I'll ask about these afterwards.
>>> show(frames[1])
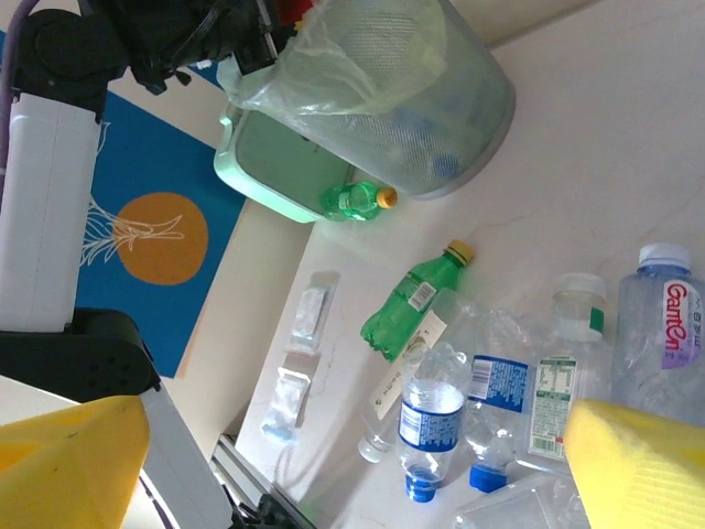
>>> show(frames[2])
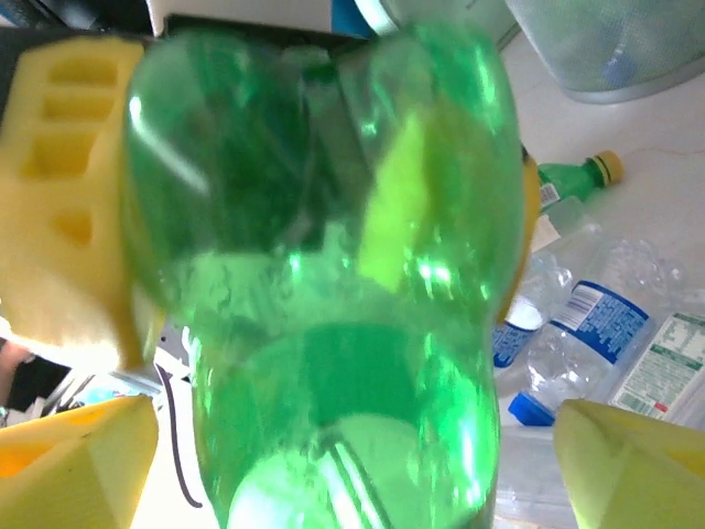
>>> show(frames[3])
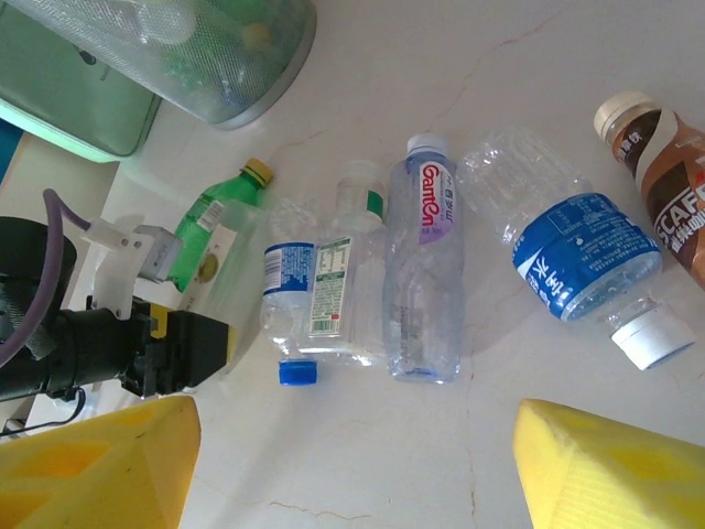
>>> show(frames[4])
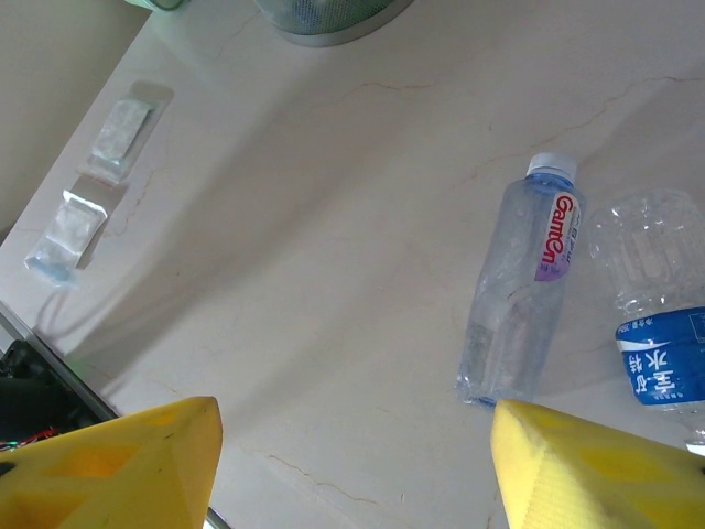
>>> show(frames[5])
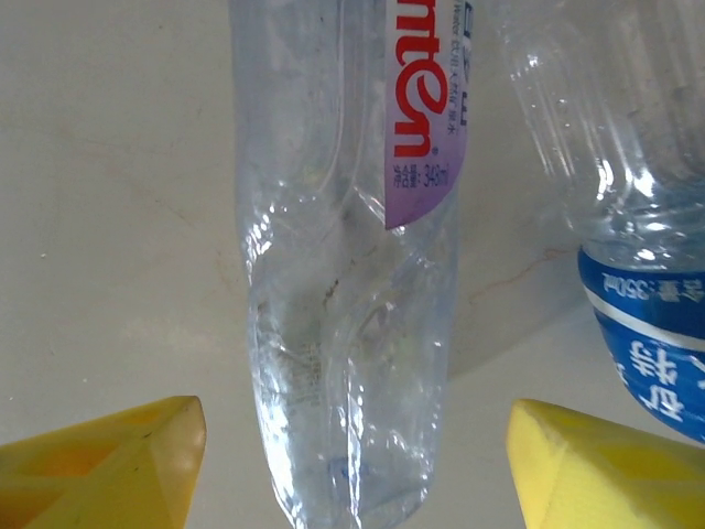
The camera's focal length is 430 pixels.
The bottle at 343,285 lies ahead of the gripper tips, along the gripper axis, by 13 millimeters.
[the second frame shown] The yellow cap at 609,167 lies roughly 403 millimeters from the fingertips.
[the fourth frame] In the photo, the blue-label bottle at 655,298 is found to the right of the gripper.
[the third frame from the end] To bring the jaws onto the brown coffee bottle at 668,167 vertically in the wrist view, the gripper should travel 17 millimeters up.
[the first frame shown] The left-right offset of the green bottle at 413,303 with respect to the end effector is 65 millimeters to the right.
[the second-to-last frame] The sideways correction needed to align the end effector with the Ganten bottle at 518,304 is 103 millimeters to the right.
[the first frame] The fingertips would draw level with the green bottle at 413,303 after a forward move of 342 millimeters.
